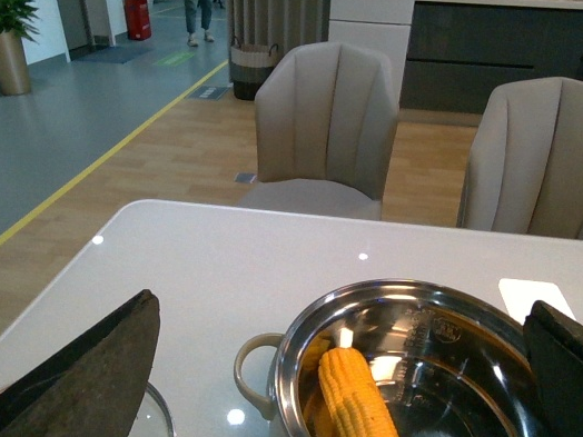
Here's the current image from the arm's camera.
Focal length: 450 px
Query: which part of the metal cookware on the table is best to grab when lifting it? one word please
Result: handle
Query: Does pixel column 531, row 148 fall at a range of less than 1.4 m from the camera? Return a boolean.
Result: True
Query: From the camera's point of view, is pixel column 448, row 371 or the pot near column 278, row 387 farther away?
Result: pixel column 448, row 371
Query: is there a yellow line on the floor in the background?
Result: yes, on the left side
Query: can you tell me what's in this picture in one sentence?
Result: a shiny metal pot with an ear of corn in it sits on a white table, with padded chairs behind it and a person's legs visible in the background.
